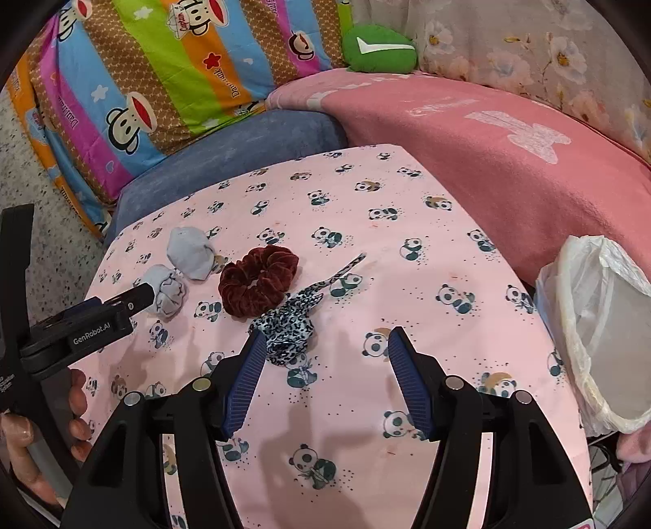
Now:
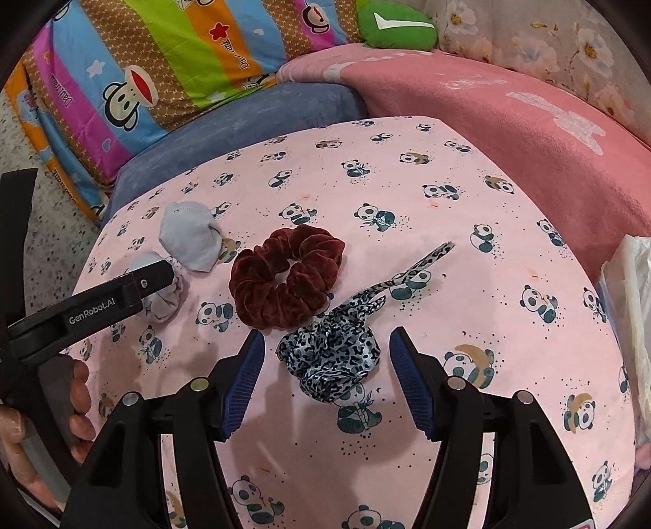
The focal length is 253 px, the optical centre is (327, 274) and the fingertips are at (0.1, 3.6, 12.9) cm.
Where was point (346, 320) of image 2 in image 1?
[294, 309]
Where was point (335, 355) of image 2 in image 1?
[284, 330]
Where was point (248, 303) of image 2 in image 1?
[230, 299]
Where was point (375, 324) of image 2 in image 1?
[317, 313]
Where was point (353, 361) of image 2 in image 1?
[294, 333]
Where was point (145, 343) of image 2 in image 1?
[154, 333]
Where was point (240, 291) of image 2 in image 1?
[225, 291]
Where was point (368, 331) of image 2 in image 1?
[304, 314]
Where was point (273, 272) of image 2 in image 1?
[249, 278]
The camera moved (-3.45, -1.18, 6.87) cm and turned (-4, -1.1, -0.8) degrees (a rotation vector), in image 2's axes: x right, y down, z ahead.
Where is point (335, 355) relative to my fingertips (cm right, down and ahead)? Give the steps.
In image 1: (284, 330)
Lens distortion: small
Without the rotation = (284, 330) rotated by (4, 1.1, 0.8) degrees = (289, 311)
Shift in x = 289 - 335 = -46 px
Pixels from centre = 289 - 327 = -38 px
Depth = (focal length × move right - pixels from centre × move ahead) / shift = (253 × (-3.45) - (-38) × 6.87) / (-46) = (-872.85 - (-261.06)) / (-46) = -611.79 / (-46) = 13.3 cm
Right of the camera ≈ 0.5 cm
Down from the camera ≈ 4.4 cm
From the fingertips = (right, down, depth) - fingertips = (0.5, 4.4, 13.3) - (0.1, 3.6, 12.9) = (0.4, 0.8, 0.4) cm
If I closed now, would that point be between the fingertips? yes
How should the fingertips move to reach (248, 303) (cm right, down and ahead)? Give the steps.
In image 1: (230, 299)
Lens distortion: small
Without the rotation = (230, 299) rotated by (4, 1.1, 0.8) degrees = (236, 280)
Shift in y = 280 - 303 = -23 px
Pixels from centre = 280 - 274 = 6 px
Depth = (focal length × move down - pixels from centre × move ahead) / shift = (253 × (-1.18) - 6 × 6.87) / (-23) = (-298.54 - 41.22) / (-23) = -339.76 / (-23) = 14.8 cm
Right of the camera ≈ -4.8 cm
Down from the camera ≈ 1.8 cm
From the fingertips = (right, down, depth) - fingertips = (-4.8, 1.8, 14.8) - (0.1, 3.6, 12.9) = (-4.9, -1.8, 1.9) cm
If I closed now, would that point be between the fingertips? no
